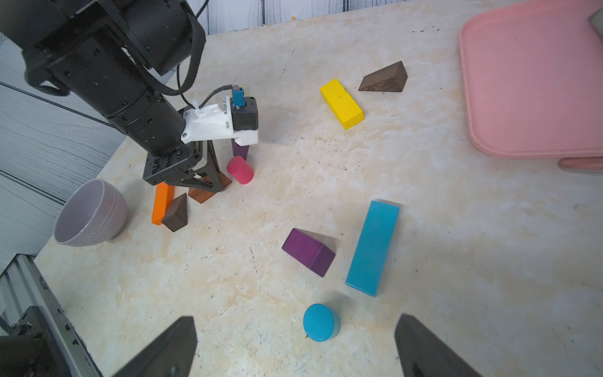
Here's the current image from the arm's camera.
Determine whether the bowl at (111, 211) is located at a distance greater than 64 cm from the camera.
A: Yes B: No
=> B
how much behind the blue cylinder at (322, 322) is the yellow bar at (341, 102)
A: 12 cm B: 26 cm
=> A
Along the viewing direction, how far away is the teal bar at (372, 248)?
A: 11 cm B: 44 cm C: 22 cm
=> C
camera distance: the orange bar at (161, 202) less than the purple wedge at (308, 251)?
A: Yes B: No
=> B
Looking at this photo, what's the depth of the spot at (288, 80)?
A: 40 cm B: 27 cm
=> A
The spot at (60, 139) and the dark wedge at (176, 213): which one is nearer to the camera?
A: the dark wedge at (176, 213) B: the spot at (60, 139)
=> A
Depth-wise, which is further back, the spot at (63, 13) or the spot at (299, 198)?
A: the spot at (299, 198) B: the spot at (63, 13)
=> A
